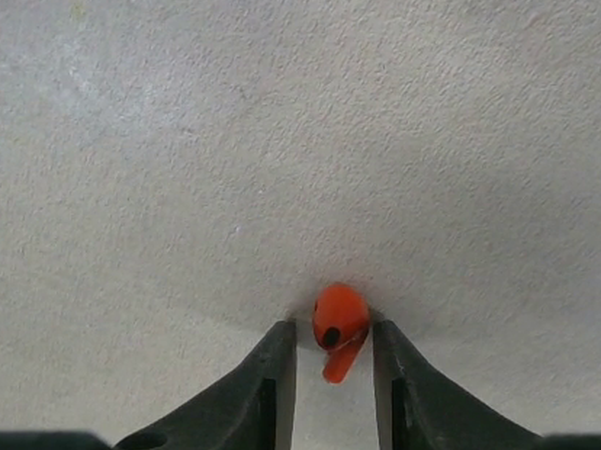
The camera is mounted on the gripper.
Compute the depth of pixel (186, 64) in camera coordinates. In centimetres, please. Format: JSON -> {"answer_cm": 12.2}
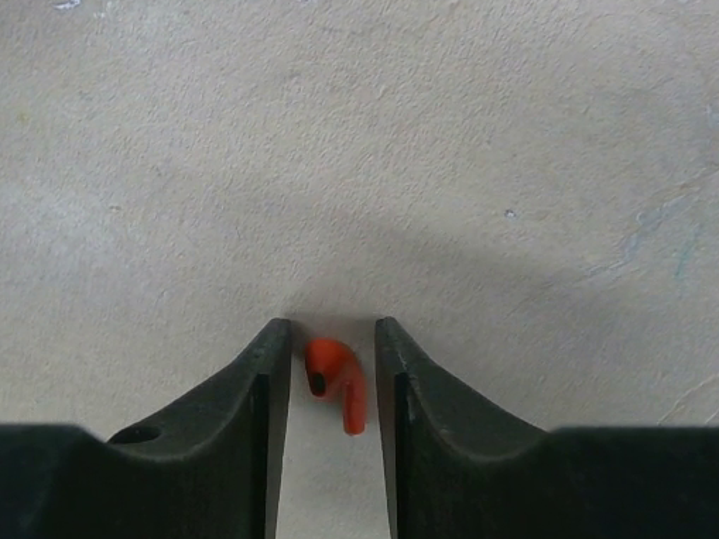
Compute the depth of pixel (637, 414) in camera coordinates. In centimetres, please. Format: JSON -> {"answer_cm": 16.2}
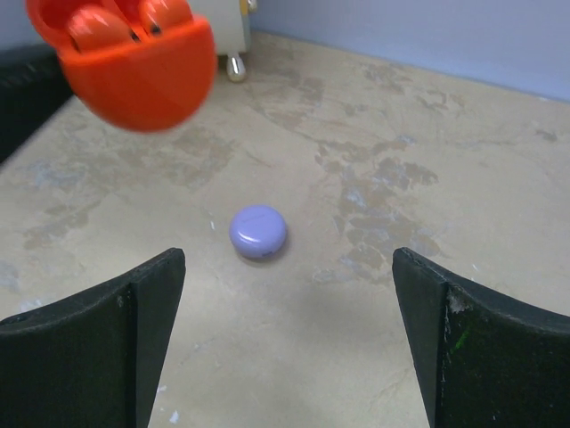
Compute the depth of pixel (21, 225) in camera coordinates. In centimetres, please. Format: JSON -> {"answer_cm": 32.9}
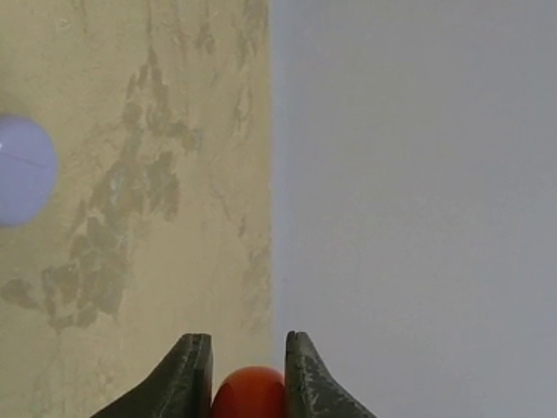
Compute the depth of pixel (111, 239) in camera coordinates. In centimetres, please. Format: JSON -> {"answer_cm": 36.4}
